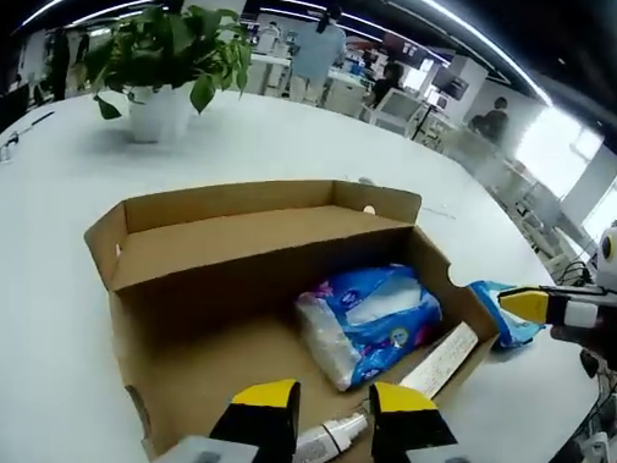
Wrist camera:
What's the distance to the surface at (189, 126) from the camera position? 53.1 centimeters.
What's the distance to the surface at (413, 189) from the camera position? 59.0 centimeters.
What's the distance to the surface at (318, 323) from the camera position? 21.2 centimeters.
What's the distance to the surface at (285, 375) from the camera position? 19.6 centimeters.
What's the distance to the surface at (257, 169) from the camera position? 44.7 centimeters.
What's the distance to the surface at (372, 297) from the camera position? 21.8 centimeters.
